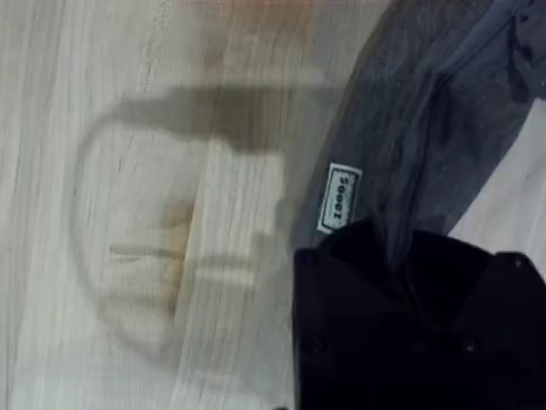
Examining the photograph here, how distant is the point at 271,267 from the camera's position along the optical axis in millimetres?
261

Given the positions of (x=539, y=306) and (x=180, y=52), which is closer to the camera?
(x=539, y=306)

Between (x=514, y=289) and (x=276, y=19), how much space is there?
194mm

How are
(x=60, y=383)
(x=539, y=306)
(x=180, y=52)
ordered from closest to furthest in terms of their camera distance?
(x=539, y=306) → (x=180, y=52) → (x=60, y=383)

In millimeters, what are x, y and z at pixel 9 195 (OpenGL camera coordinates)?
(-157, 6, -252)

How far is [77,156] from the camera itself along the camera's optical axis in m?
0.250

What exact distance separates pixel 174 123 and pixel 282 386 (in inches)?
7.11

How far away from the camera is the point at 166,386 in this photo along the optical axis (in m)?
0.268

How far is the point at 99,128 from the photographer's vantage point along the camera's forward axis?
0.816ft

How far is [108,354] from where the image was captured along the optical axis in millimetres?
264

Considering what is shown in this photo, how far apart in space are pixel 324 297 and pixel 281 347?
0.154 metres

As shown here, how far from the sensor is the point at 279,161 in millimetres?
254

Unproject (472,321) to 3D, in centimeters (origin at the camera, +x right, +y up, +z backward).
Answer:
(5.5, -3.2, -11.3)

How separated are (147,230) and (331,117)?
0.433 feet

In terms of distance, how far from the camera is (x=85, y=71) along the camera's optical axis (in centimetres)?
24.5

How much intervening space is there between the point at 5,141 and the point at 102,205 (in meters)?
0.066

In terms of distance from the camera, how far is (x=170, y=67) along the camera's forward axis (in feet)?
0.807

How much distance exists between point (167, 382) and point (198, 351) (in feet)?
0.093

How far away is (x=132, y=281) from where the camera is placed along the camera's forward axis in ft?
0.852

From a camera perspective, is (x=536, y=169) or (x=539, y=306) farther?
(x=536, y=169)

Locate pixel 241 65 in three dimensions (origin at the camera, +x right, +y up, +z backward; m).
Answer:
(-0.018, 0.082, -0.247)

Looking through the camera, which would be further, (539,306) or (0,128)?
(0,128)

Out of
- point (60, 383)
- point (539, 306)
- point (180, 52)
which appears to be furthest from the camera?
point (60, 383)
